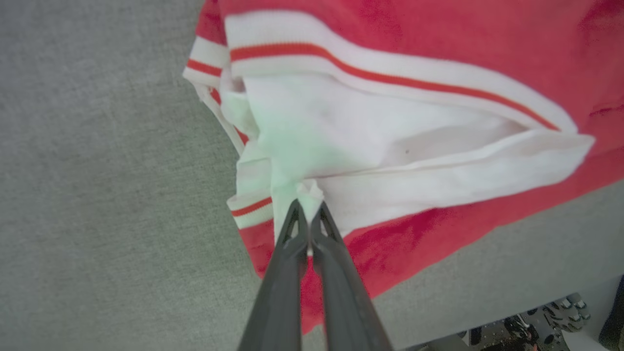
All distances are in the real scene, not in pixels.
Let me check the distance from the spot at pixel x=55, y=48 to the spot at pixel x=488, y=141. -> 21.0cm
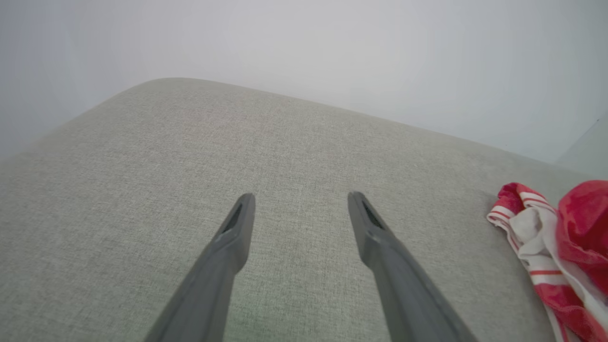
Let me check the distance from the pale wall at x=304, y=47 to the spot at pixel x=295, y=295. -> 48.3cm
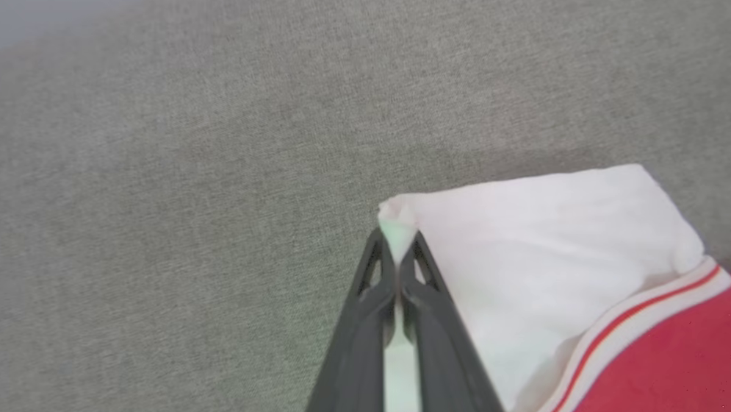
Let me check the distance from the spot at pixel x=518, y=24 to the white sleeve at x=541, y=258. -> 10.9cm
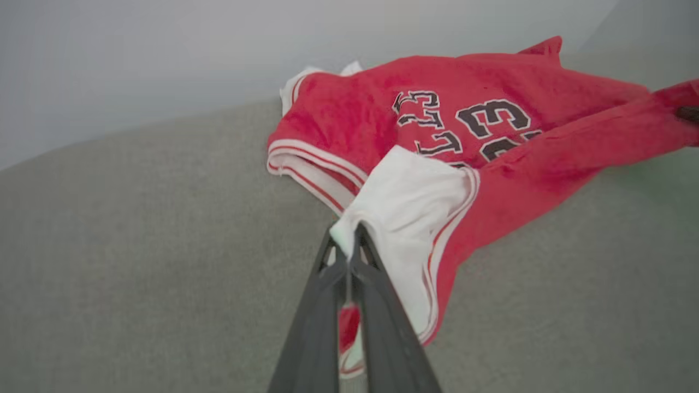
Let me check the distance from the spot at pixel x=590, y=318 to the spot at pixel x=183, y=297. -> 32.0cm
